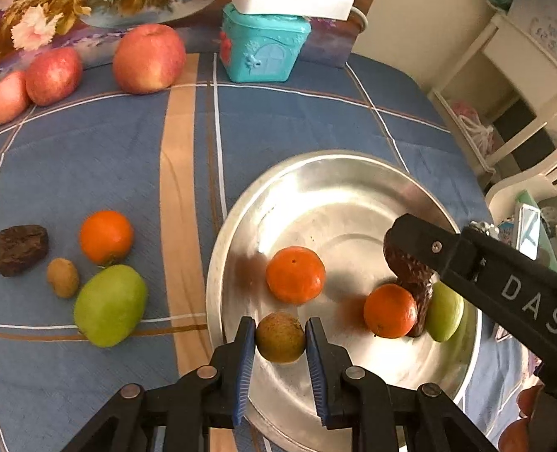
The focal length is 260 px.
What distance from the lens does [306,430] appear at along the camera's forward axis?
11.4cm

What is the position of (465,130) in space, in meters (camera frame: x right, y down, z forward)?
(0.352, -0.195, 0.365)

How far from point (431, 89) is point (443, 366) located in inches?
20.99

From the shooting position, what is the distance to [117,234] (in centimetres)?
12.8

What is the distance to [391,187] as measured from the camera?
0.679ft

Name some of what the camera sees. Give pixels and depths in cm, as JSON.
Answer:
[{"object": "teal plastic box", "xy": [263, 48], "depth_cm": 20.8}, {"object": "steel pan", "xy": [314, 181], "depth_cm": 18.6}, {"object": "green fruit", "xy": [110, 305], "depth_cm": 10.7}, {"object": "tangerine", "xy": [105, 236], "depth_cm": 12.3}]

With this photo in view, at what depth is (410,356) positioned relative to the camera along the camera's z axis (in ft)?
0.554

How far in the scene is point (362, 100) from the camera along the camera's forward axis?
11.46 inches

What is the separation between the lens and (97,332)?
10.1 cm

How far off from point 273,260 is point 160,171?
0.106 metres

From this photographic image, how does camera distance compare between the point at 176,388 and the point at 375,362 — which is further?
the point at 375,362

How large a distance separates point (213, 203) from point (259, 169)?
0.045 meters

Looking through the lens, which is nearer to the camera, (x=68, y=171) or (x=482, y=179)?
(x=68, y=171)

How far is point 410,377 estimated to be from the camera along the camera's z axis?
6.33 inches

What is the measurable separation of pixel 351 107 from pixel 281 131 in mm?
117

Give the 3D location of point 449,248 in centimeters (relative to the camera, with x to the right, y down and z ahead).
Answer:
(7.4, 0.8, 9.2)

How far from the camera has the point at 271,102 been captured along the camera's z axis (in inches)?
9.26

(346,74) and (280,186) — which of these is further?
(346,74)
